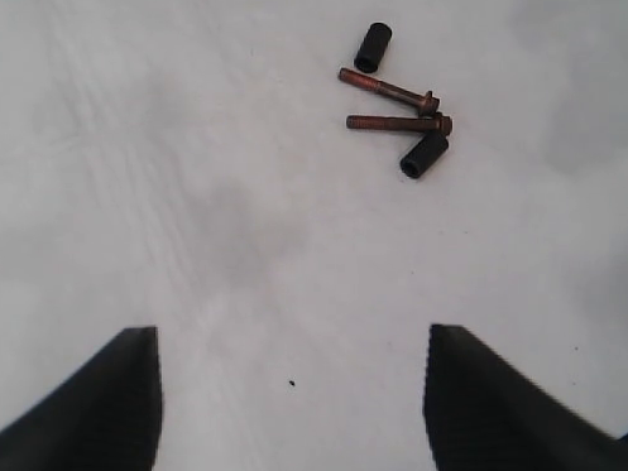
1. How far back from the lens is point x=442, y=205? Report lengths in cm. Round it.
43 cm, roughly.
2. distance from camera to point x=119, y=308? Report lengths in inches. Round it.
14 in, roughly.
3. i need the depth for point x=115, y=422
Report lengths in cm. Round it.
That's 9 cm.
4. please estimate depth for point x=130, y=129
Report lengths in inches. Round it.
Close to 15 in.
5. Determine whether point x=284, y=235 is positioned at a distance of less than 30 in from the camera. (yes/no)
yes
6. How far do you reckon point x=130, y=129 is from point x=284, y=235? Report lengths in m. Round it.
It comes to 0.12 m.
